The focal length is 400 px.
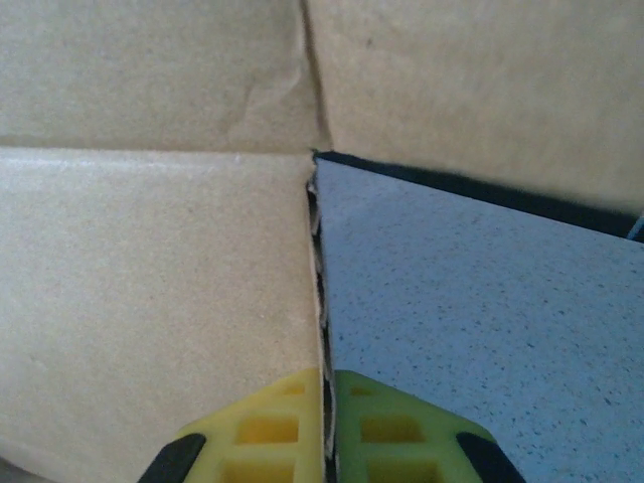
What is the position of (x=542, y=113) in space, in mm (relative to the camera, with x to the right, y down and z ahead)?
(192, -116, 341)

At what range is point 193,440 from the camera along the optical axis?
62 mm

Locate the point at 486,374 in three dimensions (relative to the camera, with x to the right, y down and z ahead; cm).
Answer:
(11.9, 9.4, 28.6)

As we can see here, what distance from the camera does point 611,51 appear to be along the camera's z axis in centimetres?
29.3

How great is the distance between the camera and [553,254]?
14.39 inches

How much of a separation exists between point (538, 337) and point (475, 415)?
88 mm

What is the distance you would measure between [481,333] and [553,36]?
238mm

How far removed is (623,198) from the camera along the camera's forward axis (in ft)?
1.167

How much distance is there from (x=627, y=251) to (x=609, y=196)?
0.180ft

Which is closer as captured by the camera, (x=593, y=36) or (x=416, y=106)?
(x=593, y=36)

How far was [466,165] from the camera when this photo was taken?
0.407 meters

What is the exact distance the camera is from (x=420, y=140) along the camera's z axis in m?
0.412

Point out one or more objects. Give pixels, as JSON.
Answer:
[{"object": "panel", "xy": [151, 282]}]

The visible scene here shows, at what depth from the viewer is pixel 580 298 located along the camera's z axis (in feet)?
1.082

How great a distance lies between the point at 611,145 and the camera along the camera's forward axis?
13.11 inches

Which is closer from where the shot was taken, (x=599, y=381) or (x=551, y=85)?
(x=599, y=381)

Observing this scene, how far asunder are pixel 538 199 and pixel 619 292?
0.111m

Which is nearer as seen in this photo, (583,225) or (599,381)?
(599,381)
